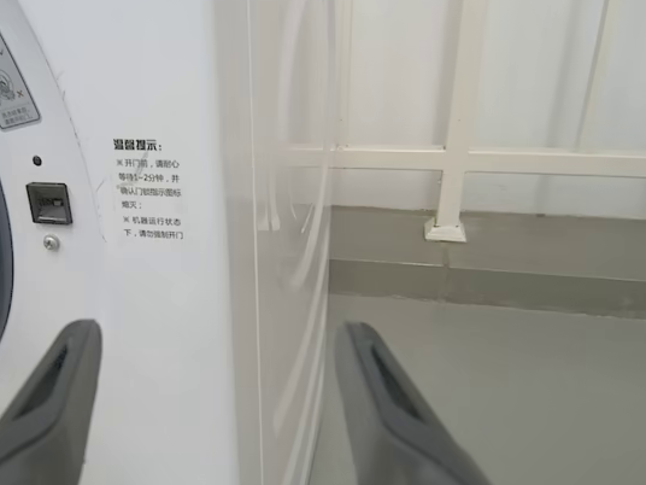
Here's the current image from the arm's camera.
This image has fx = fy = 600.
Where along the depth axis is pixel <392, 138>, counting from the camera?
1.127 meters
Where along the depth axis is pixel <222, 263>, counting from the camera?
0.259 meters
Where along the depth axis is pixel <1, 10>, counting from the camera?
0.234 meters
